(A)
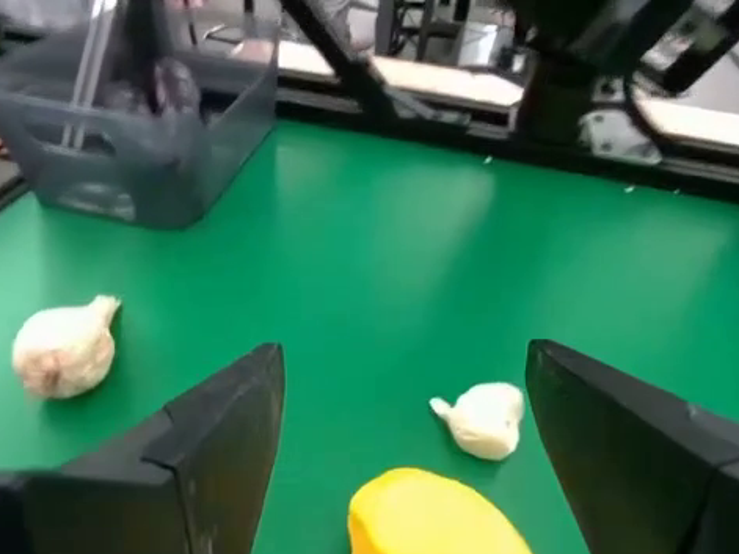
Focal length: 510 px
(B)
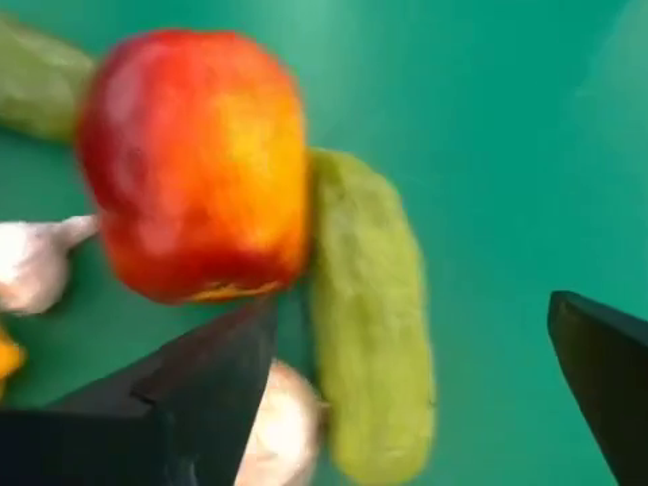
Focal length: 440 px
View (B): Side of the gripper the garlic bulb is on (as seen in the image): left
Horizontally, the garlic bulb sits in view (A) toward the right.
